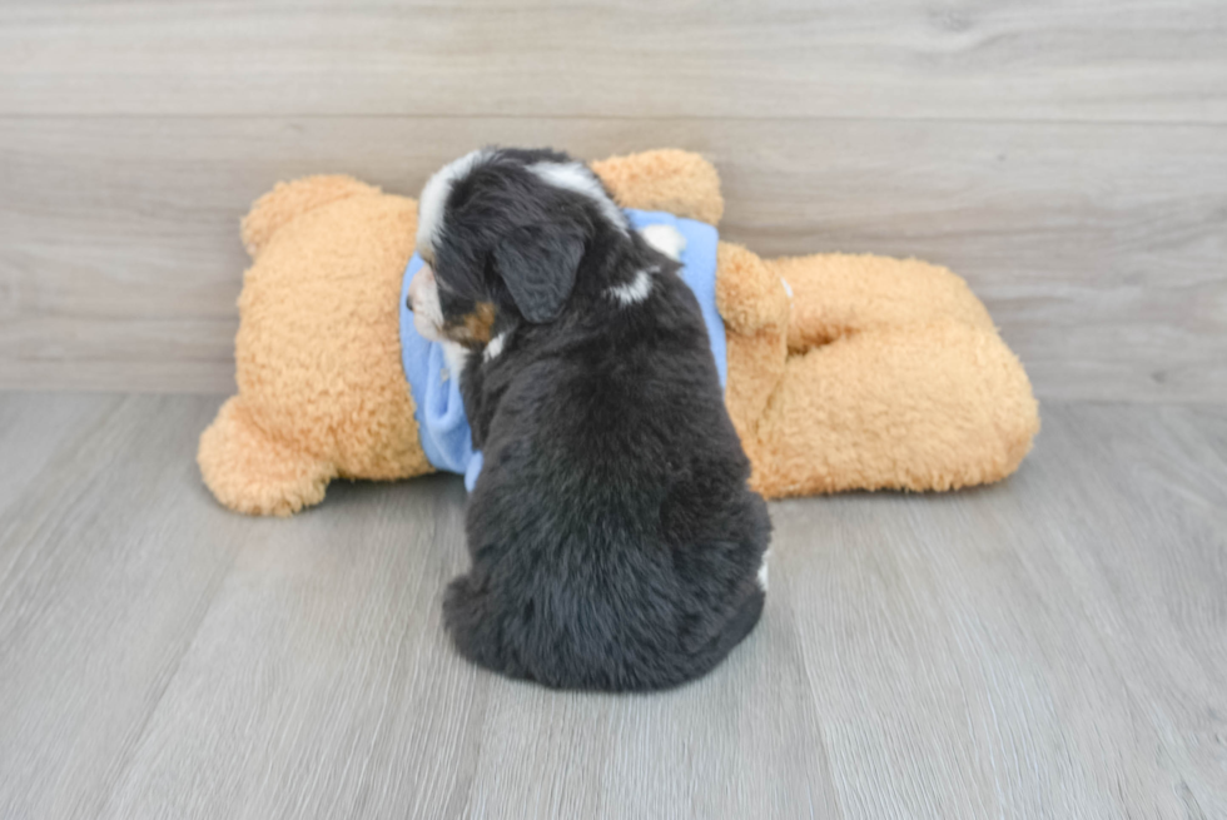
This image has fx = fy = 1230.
### What distance is the black and white puppy from the camera at?
A. 57.7 cm
B. 19.5 cm
C. 33.5 cm
D. 11.3 cm
A

### Let's figure out how wide the tan teddy bear is.
A. 14.8 cm
B. 7.5 cm
C. 10.5 cm
D. 20.8 cm
D

### Report the longest visible dimension of the tan teddy bear.
A. 21.5 cm
B. 10.1 cm
C. 45.9 cm
D. 97.9 cm
C

### Find the depth of the tan teddy bear.
A. 453.8 cm
B. 249.4 cm
C. 75.4 cm
D. 137.1 cm
C

### Can you estimate how long the black and white puppy is?
A. 14.3 cm
B. 7.7 cm
C. 4.2 cm
D. 26.4 cm
D

